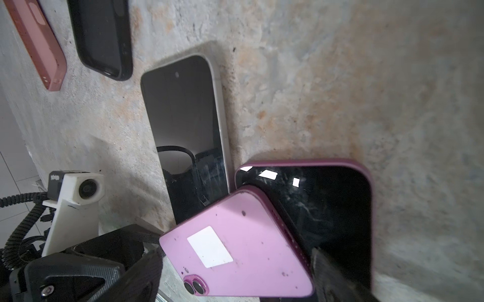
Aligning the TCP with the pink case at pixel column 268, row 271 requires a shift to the right.
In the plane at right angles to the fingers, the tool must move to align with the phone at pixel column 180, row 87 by 3 centimeters to the left and 8 centimeters up.
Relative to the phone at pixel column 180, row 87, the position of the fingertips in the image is lower.
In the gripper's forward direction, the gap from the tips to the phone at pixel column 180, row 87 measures 6 centimeters.
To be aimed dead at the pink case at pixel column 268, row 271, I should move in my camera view down.
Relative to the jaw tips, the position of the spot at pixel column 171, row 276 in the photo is lower.
